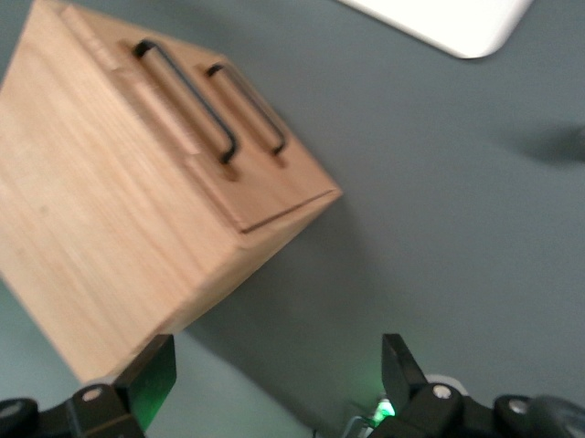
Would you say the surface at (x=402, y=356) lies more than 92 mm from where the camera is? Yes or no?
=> yes
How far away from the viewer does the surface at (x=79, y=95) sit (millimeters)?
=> 360 mm
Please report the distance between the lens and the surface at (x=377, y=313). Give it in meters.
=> 0.658 m
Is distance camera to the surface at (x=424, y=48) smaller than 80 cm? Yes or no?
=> yes
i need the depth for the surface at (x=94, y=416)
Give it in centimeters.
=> 8.7 cm
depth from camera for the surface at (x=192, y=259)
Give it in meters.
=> 0.351 m
